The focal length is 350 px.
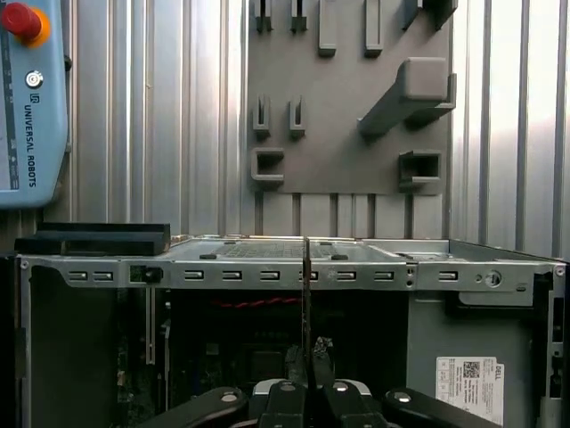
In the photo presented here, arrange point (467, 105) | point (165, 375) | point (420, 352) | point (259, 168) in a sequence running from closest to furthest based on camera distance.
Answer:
point (420, 352) → point (165, 375) → point (259, 168) → point (467, 105)

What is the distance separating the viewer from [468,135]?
1.210 ft

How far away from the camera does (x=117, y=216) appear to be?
37.3cm

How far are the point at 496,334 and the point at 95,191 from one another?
1.249 feet

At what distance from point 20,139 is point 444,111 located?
40.9 cm

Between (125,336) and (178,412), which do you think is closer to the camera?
(178,412)

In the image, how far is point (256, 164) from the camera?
33.2 centimetres

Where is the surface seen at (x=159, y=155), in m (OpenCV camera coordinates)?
(-0.131, -0.067, 0.372)

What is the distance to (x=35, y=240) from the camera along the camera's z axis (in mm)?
222

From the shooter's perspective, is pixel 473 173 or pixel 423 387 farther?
pixel 473 173

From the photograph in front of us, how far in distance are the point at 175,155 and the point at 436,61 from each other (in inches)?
10.27

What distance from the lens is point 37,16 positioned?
0.326 metres

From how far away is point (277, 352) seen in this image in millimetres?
357

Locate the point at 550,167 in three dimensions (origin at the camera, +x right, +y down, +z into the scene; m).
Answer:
(0.282, -0.054, 0.369)

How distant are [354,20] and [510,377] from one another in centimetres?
34.2

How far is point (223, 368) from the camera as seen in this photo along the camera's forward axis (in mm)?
364

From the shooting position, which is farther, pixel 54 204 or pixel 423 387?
pixel 54 204

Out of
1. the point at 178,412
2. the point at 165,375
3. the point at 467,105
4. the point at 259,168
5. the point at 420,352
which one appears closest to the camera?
the point at 178,412

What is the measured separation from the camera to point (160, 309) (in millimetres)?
355

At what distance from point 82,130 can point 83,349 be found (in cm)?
22.2

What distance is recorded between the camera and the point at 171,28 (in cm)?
36.9

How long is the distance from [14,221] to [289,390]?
15.52 inches

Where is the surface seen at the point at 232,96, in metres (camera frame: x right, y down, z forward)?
(-0.053, -0.128, 0.370)
